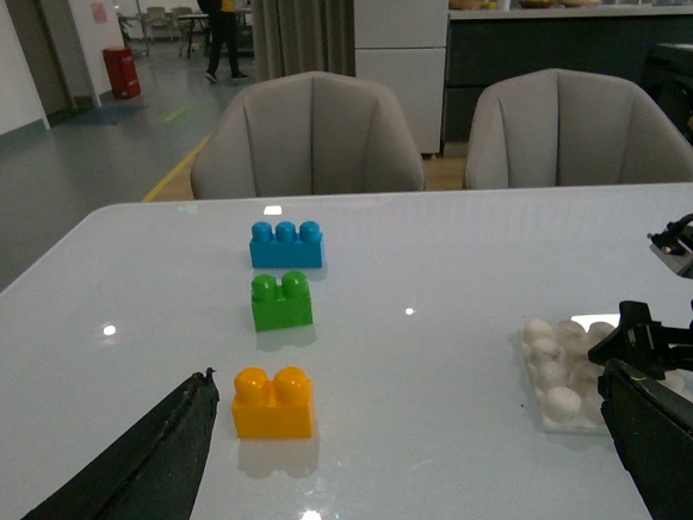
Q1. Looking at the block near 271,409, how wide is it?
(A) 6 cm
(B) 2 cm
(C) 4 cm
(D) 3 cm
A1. (A)

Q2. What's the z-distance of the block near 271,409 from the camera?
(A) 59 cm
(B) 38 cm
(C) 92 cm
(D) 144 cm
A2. (B)

